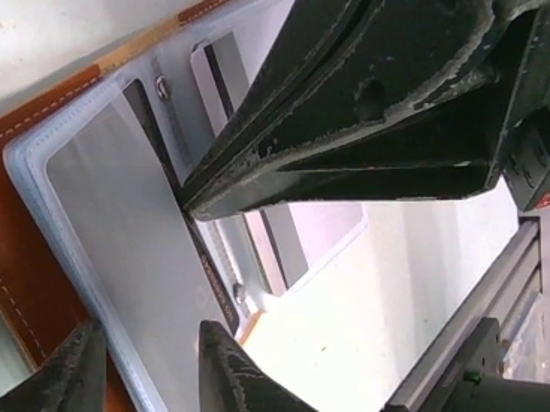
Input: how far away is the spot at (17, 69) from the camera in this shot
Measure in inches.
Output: 5.6 in
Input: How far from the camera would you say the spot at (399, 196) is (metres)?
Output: 0.182 m
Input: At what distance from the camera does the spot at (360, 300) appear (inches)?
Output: 12.2 in
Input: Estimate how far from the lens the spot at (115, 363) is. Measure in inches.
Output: 6.0 in
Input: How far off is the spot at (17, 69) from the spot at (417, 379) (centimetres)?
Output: 29.5 cm
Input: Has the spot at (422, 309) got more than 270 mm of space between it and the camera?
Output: Yes
